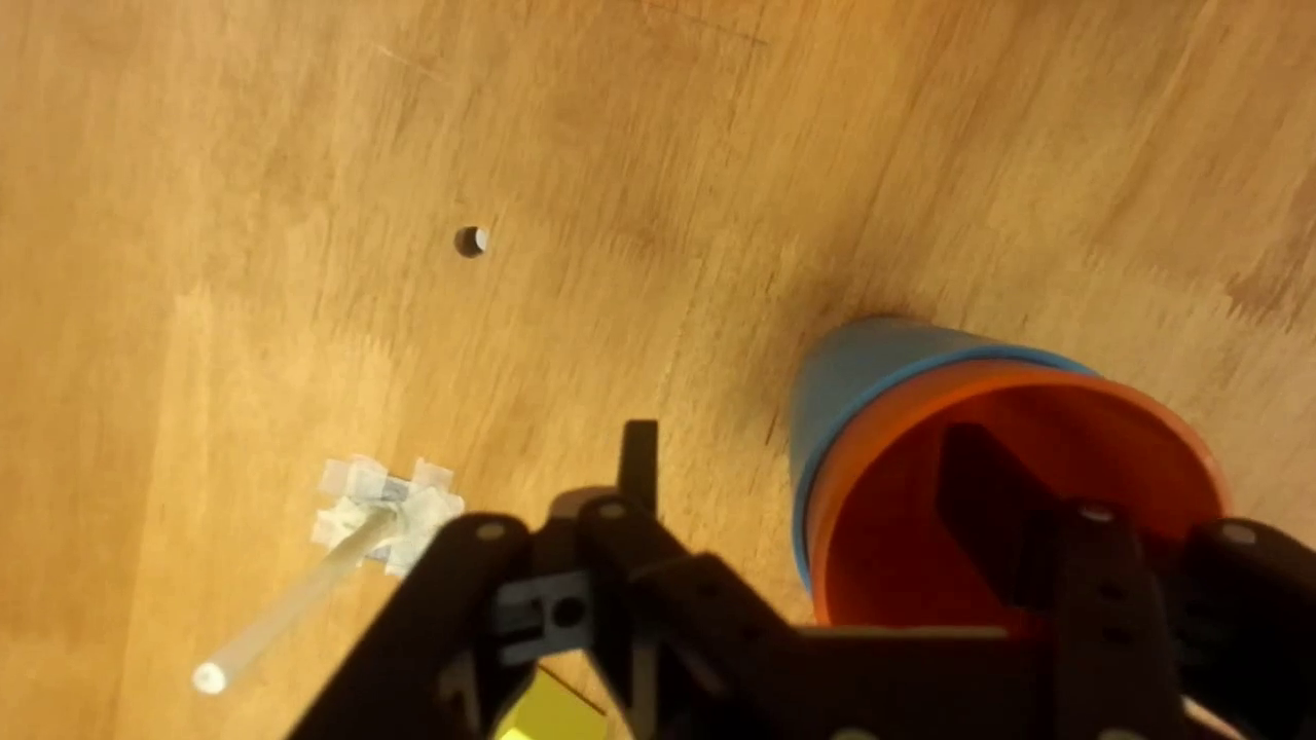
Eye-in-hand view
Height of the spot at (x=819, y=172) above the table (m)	0.00
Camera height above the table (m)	0.23
